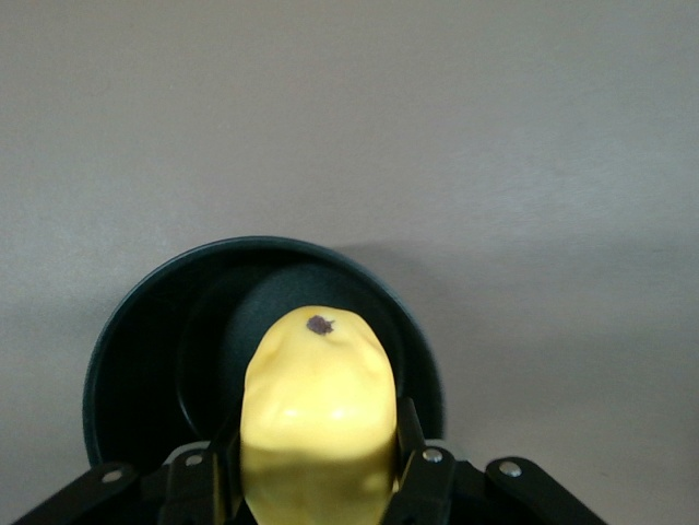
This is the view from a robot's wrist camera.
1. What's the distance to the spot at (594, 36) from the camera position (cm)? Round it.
The depth is 27 centimeters.
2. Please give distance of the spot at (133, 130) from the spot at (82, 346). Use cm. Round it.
Just about 15 centimeters.
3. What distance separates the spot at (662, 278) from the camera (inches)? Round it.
Depth: 11 inches.
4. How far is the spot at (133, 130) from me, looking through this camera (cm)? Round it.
It's about 28 centimeters away.
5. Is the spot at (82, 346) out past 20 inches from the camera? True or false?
False.
